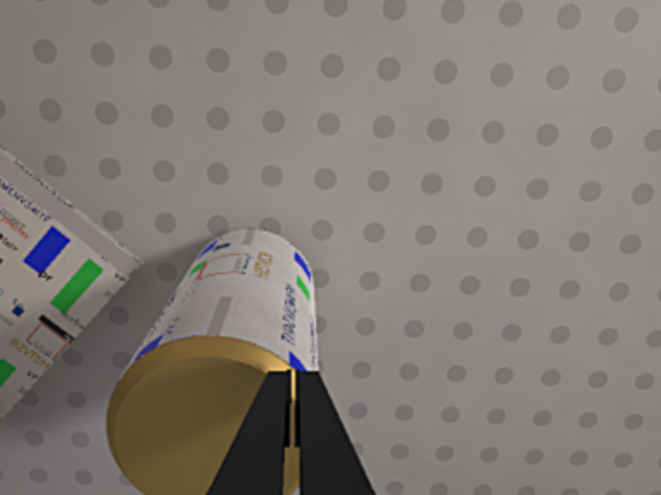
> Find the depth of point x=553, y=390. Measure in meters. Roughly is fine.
0.29 meters
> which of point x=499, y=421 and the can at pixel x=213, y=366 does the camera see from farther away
point x=499, y=421
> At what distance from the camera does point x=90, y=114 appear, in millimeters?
230 millimeters
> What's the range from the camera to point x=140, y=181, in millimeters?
241 millimeters
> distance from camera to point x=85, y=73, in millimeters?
224 millimeters
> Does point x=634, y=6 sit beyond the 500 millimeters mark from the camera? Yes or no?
no
